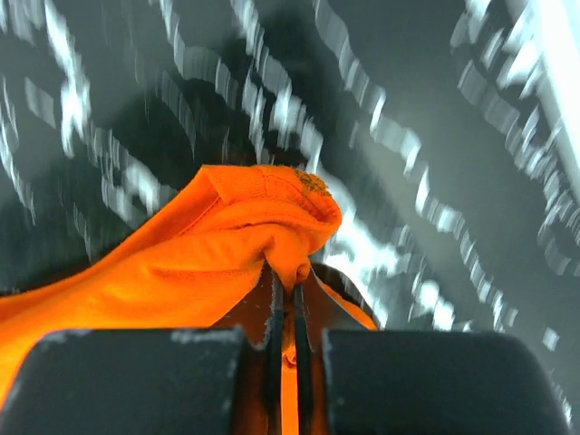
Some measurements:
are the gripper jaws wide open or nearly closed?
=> They're nearly closed, with just a narrow gap between them.
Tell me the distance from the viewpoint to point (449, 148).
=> ~5.8in
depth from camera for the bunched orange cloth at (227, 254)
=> ~5.5in
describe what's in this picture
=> A dark gripper at the bottom edge is pinching a bunched piece of bright orange cloth above a blurry dark surface with white streaks.
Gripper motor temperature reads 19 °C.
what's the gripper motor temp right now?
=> The gripper motor is at 19 °C.
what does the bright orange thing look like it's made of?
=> soft woven or knit fabric
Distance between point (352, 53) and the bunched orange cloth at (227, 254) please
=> ~3.6in
